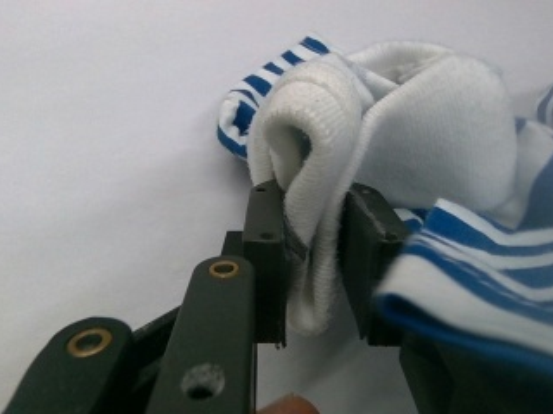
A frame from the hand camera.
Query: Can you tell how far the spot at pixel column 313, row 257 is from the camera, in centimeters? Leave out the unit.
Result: 9.9
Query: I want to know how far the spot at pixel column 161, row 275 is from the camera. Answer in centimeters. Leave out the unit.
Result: 12.6
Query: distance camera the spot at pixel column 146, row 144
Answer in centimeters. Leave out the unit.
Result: 15.9
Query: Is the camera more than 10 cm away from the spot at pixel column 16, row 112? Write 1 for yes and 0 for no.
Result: 1
